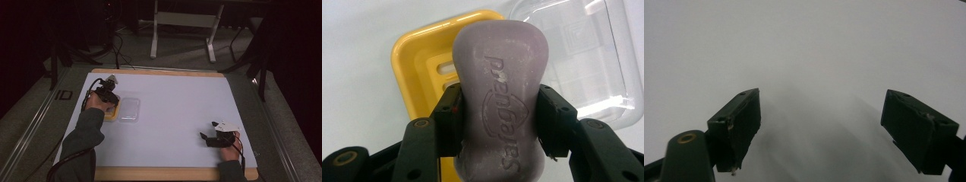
For this image, determine the depth of the yellow soap dish at (423, 72). 140 mm.
For this image, determine the depth of the point at (569, 60). 153 mm.
Between the point at (485, 38) and the point at (619, 28), what's closest to the camera? The point at (485, 38).
What's the front-to-back distance from the point at (562, 117) to the point at (372, 97), relative to the camera? 88 mm.
